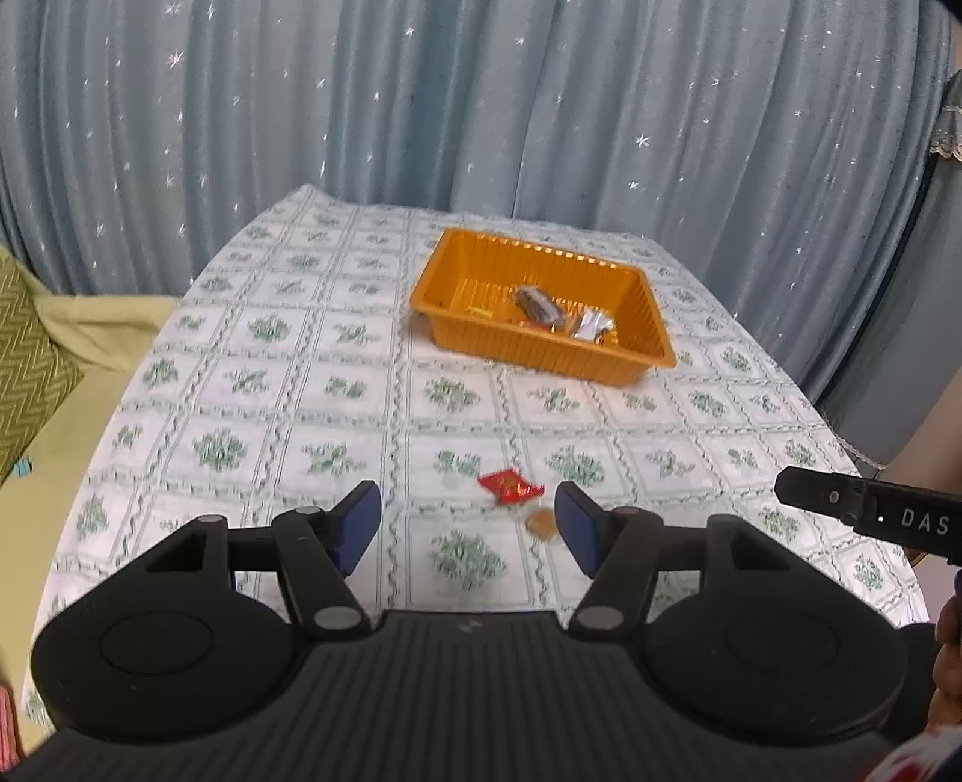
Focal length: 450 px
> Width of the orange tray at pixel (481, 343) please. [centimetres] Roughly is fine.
~27 cm
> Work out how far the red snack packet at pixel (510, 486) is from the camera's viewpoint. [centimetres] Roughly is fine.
~34 cm
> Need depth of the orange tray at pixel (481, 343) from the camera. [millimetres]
~457 mm
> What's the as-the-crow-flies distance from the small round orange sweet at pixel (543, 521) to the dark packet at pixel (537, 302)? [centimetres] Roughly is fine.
~29 cm
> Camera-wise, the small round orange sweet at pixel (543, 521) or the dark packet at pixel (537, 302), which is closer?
The small round orange sweet
